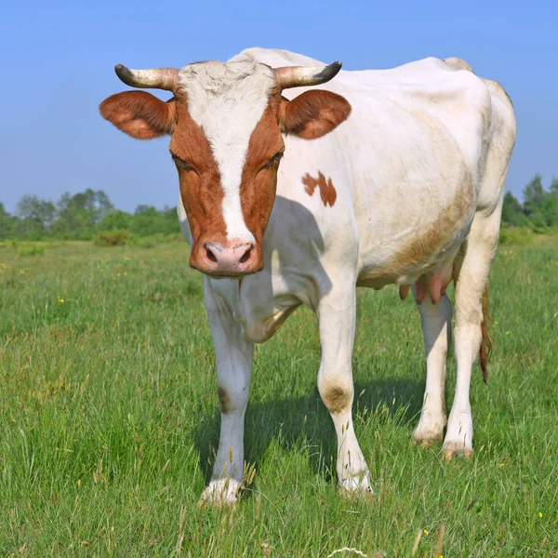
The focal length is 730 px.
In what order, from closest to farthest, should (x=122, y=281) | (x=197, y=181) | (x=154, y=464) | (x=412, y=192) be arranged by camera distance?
(x=197, y=181) → (x=154, y=464) → (x=412, y=192) → (x=122, y=281)

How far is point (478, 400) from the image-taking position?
560 cm

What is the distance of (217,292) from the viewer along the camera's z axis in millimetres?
3996

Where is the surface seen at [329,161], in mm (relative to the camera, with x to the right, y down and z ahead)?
(270, -626, 3875)

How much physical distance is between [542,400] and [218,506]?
9.31 ft

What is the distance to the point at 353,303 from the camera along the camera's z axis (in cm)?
394

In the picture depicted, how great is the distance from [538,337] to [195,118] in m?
4.84

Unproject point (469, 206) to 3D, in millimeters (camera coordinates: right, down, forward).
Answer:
(1345, -510, 5152)

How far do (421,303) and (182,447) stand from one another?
2527mm

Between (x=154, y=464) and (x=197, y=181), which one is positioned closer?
(x=197, y=181)

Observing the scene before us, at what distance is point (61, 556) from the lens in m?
2.75

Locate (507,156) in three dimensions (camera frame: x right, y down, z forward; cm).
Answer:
(189, -101, 602)

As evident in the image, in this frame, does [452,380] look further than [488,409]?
Yes

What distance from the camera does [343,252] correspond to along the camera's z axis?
3.87m

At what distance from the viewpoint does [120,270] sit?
1375cm

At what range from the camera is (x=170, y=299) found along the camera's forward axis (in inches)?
356

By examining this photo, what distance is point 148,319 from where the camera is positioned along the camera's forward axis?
299 inches

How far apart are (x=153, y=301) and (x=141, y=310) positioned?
2.83ft

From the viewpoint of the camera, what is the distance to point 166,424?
13.8ft

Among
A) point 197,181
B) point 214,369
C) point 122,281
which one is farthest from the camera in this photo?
point 122,281

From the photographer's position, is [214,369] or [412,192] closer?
[412,192]

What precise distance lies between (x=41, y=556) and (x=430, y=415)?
3.21m

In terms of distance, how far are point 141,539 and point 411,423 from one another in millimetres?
3080
